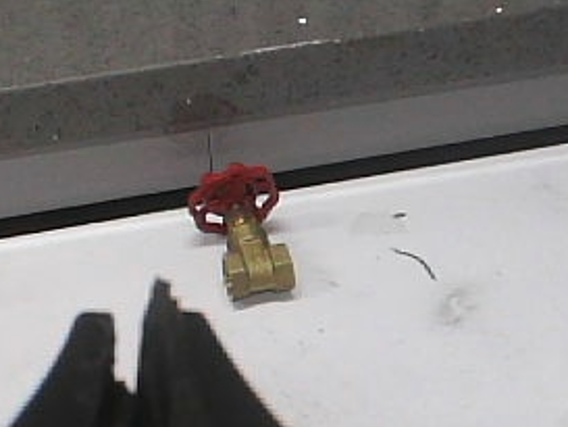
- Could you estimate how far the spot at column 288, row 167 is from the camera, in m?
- About 0.63 m.
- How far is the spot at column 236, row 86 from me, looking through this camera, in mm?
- Approximately 583 mm.
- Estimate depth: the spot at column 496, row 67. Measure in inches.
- Roughly 24 in.
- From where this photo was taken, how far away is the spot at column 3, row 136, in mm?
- It's about 560 mm away.
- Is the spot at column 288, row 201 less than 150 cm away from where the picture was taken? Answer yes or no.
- yes
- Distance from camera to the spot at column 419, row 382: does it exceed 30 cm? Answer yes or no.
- yes
